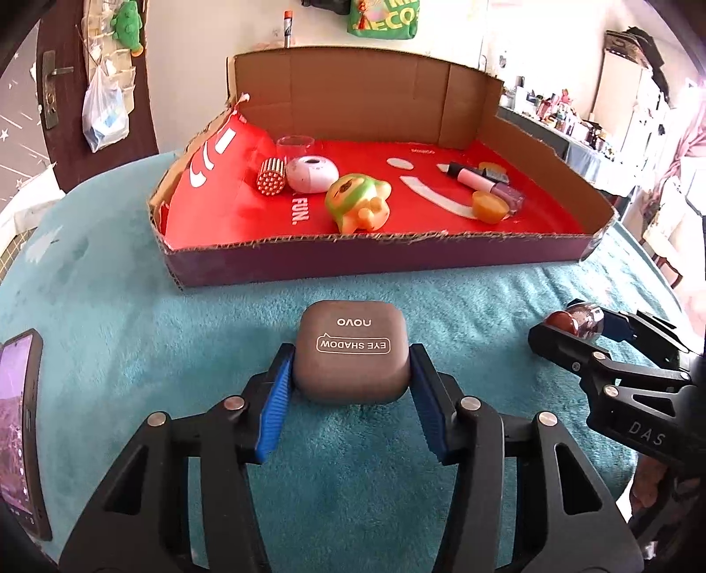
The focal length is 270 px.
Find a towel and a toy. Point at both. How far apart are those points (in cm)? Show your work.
Towel: pixel (132, 308), depth: about 13.7 cm
Toy: pixel (357, 201), depth: about 17.2 cm
Difference in the image plane: about 16.5 cm
Depth difference = 17.2 - 13.7 = 3.5 cm
Total distance = sqrt(difference in the image plane^2 + depth difference^2) = sqrt(16.5^2 + 3.5^2) = 16.9 cm
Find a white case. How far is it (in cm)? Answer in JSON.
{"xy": [312, 172], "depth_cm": 21.6}
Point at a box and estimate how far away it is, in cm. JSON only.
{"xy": [375, 260], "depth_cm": 15.4}
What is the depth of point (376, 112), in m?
0.317
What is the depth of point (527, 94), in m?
1.101
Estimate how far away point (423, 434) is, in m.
0.107
